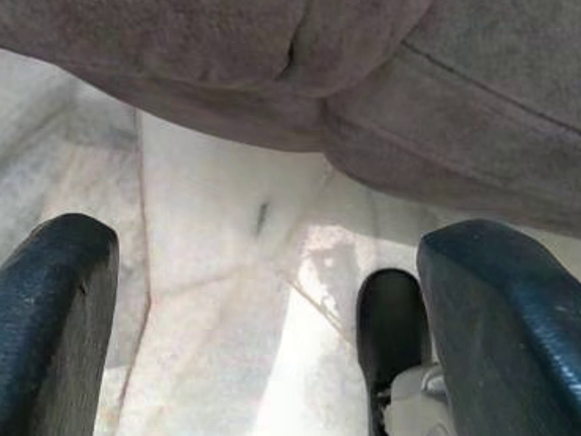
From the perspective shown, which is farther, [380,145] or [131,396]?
[131,396]

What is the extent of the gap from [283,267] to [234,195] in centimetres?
8.9

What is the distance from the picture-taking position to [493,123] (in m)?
0.24

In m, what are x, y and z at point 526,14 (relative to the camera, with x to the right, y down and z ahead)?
(0.079, -0.069, 0.221)

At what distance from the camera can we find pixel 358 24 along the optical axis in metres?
0.17

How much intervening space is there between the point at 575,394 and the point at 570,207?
0.739ft

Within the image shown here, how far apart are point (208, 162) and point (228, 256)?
0.10 metres

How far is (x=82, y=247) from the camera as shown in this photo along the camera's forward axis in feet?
0.28

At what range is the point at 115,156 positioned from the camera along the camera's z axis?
0.67m

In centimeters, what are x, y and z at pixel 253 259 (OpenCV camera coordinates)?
(-3.9, 4.1, 64.7)

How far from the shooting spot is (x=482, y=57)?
0.23 metres

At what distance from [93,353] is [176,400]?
597mm

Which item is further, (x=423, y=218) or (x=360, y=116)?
(x=423, y=218)

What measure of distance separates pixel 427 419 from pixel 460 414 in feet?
1.04

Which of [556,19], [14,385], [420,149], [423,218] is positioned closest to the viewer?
[14,385]

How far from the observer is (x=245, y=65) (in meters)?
0.16

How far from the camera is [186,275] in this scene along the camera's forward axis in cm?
65.3

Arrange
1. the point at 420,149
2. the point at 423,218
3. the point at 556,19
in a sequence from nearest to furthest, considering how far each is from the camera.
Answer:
the point at 556,19, the point at 420,149, the point at 423,218

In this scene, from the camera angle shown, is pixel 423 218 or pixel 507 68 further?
pixel 423 218

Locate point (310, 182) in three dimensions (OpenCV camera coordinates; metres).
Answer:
(0.018, -0.037, 0.648)

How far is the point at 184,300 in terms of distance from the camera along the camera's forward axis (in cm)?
65.3

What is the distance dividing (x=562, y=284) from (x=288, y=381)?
58.8 centimetres

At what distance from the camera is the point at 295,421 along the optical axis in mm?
641
